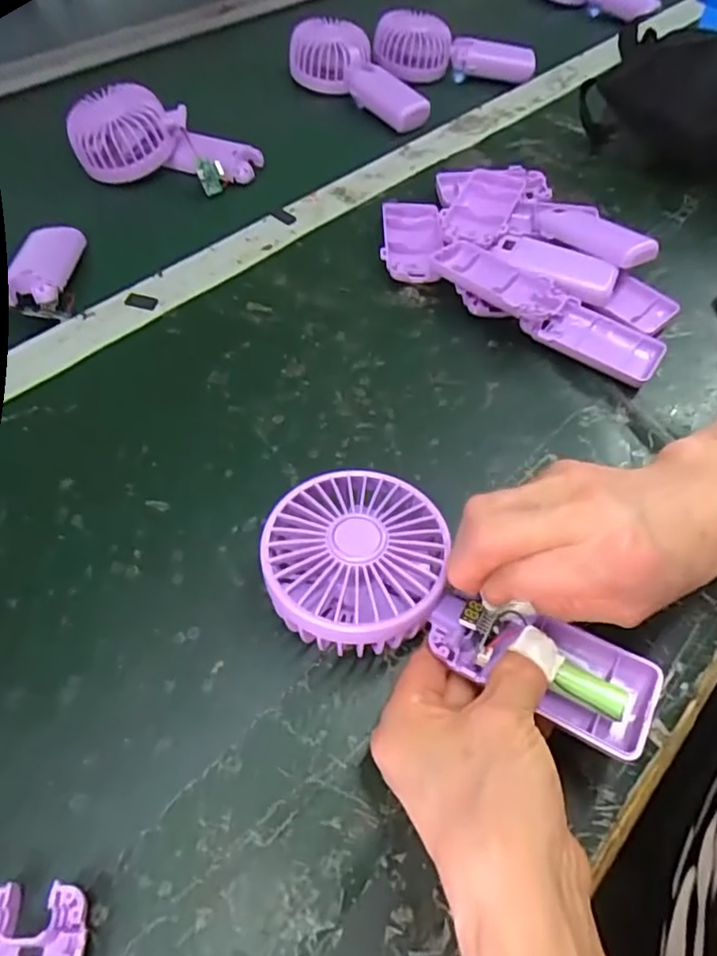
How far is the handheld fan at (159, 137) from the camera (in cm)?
54.8
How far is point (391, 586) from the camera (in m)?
0.253
